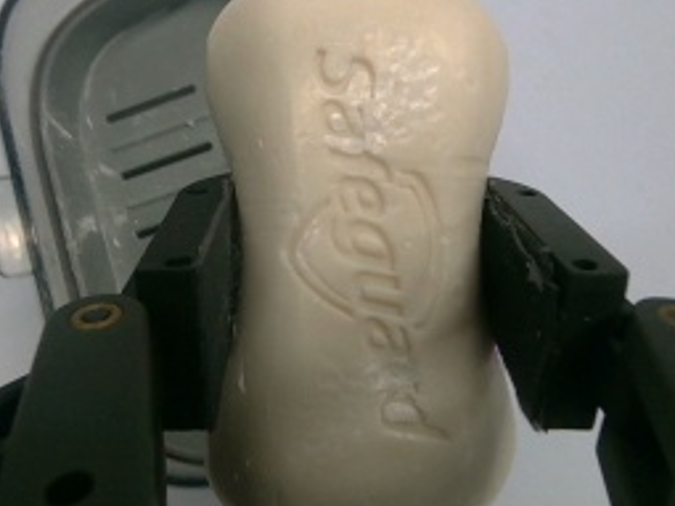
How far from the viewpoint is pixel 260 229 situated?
8.0 centimetres

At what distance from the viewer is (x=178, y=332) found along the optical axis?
7.2 cm

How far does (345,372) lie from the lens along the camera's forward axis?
0.08m

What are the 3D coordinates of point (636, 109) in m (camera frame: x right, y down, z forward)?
(0.105, -0.051, 0.204)

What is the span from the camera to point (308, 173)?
0.08 m

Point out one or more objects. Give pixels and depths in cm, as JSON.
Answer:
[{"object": "soap", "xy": [361, 237], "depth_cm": 7.7}, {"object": "grey dish", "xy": [88, 104], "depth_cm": 14.4}]

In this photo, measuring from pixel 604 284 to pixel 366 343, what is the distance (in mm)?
30

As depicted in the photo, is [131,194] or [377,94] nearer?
[377,94]

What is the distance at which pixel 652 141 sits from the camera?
0.666ft

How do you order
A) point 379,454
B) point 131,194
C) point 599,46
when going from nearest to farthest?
point 379,454, point 131,194, point 599,46

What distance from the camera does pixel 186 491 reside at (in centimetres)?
16.2

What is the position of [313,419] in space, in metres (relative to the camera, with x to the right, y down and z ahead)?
(-0.003, 0.022, 0.077)

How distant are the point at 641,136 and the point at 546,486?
0.401 ft

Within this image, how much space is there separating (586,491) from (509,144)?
113 millimetres

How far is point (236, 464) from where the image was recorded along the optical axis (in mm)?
81

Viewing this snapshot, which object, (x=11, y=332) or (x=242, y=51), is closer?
(x=242, y=51)

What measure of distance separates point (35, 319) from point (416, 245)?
0.13 meters

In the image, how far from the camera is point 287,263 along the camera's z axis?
0.256 ft
